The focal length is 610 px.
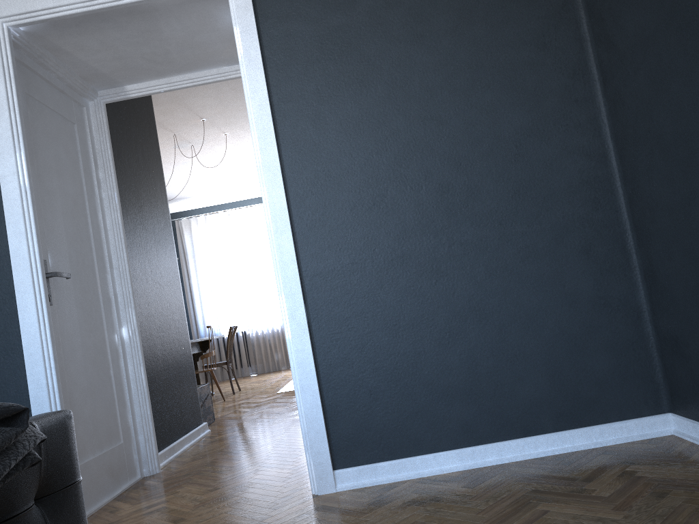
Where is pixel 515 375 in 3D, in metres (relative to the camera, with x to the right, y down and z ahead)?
(0.67, 0.42, 2.44)

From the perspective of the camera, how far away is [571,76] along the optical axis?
8.24 feet

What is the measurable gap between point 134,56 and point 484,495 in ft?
8.98

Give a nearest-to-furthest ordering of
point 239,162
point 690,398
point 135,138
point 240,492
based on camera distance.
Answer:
point 690,398 < point 240,492 < point 135,138 < point 239,162

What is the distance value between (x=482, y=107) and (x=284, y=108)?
82cm

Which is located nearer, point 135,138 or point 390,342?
point 390,342

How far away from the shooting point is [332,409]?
246 cm

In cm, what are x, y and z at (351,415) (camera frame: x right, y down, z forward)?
(1, 58, 245)

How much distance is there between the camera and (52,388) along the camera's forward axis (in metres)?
2.49

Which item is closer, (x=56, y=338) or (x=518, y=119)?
(x=518, y=119)

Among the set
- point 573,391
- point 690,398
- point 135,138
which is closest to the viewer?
point 690,398

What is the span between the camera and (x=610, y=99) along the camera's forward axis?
2438 millimetres

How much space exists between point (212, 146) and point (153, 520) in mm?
5578

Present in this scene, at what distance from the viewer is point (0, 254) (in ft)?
8.37

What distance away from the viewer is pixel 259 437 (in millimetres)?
3995

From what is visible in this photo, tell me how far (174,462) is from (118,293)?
42.0 inches

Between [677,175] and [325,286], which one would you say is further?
[325,286]

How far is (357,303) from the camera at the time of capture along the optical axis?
248 cm

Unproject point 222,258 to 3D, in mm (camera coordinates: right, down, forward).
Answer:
(-2125, -224, 10104)

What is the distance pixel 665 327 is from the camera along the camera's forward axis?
2.32 meters

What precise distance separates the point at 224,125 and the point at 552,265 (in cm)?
506

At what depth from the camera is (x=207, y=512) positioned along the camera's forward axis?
244 centimetres

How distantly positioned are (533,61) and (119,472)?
2.80 meters
